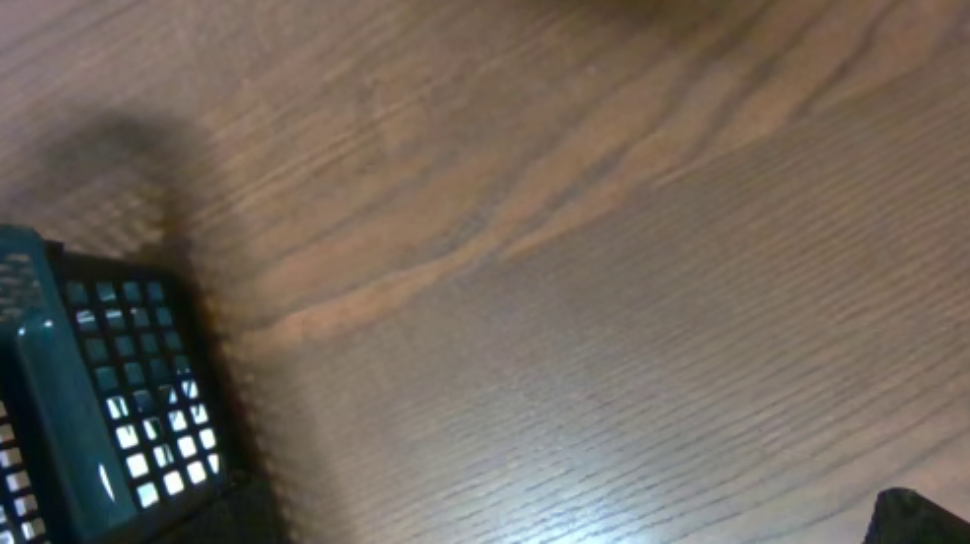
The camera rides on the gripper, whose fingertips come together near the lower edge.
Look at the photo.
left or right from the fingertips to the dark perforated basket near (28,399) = Left.
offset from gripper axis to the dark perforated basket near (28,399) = Left: 271 mm, then down: 108 mm.
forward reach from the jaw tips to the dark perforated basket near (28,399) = 195 mm.
